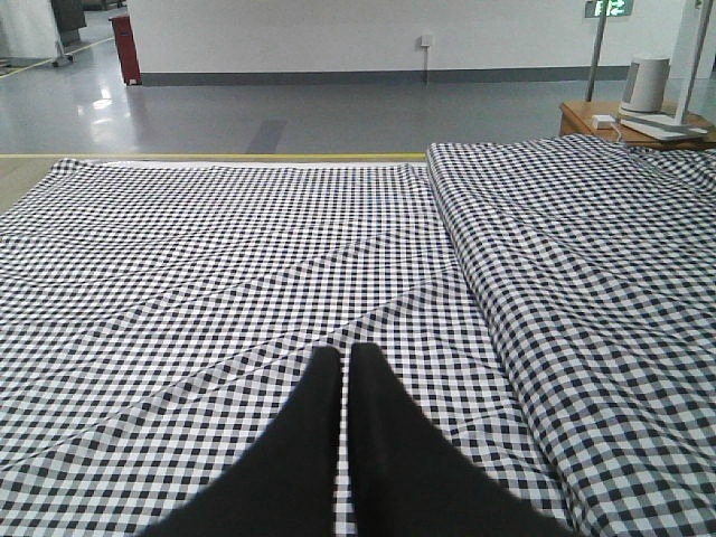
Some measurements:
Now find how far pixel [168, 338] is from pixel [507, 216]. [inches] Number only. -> 25.0
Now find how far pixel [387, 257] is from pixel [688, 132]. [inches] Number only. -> 45.6
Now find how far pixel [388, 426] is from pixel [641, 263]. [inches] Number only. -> 35.1
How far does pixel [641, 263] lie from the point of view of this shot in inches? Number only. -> 33.7
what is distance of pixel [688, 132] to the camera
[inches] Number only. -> 65.1
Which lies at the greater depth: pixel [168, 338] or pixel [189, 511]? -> pixel [168, 338]
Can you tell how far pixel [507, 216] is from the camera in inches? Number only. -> 40.7
